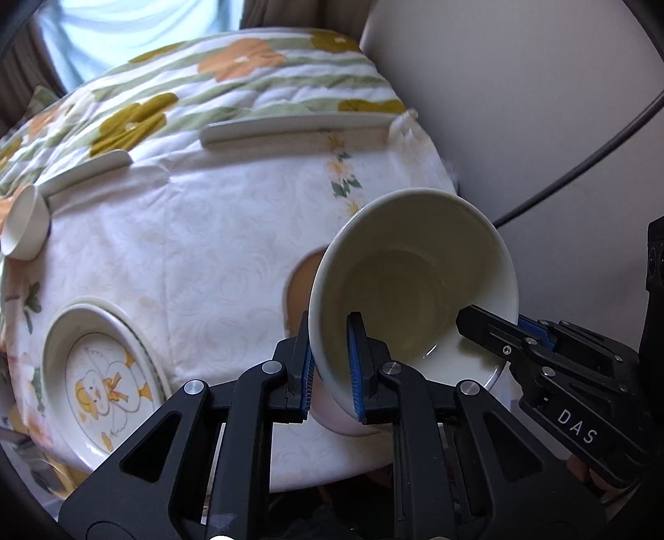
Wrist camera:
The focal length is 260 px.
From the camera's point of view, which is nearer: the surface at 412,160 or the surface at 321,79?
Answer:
Should be the surface at 412,160.
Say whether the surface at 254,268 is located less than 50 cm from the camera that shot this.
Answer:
yes
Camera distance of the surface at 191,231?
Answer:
23.4 cm.
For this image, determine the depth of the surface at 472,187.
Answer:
Somewhere near 64.1 cm.
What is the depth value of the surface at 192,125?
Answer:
I'd say 48.7 cm.
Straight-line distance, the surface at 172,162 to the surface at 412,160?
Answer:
They're about 29.0 cm apart.
